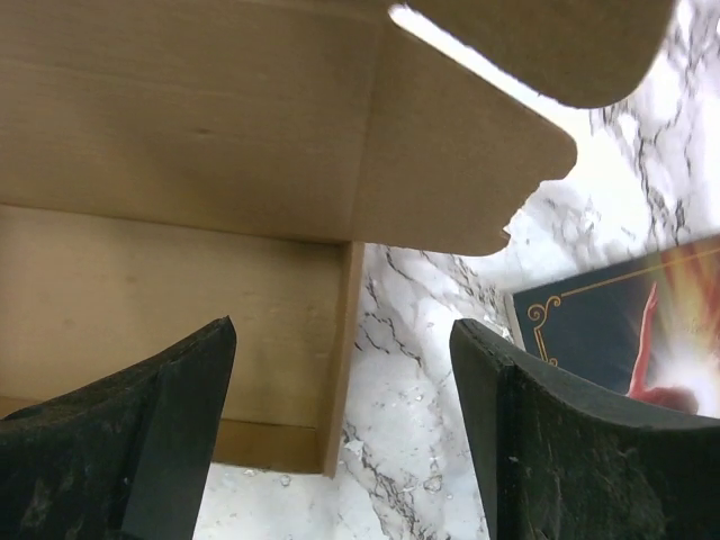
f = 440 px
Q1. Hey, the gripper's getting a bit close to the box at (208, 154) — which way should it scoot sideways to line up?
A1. left

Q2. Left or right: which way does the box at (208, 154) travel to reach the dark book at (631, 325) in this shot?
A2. right

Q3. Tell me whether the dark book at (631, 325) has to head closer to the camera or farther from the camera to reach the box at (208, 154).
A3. closer

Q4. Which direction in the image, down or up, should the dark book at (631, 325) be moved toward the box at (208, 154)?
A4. up

